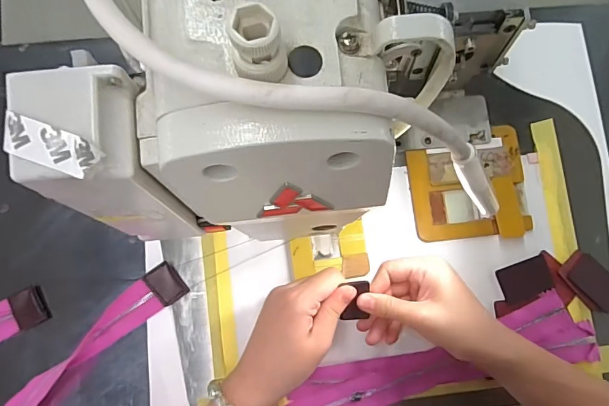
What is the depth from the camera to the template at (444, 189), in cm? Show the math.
Edges: (410, 199), (523, 179)
Actual size parallel to the image plane ~ 11.3 cm
Size in the image = sqrt((523 - 410)**2 + (199 - 179)**2) = 115 px
Focal length ~ 430 px
Depth = focal length * actual size / size in the image = 430 * 11.3 / 115 = 42.3 cm
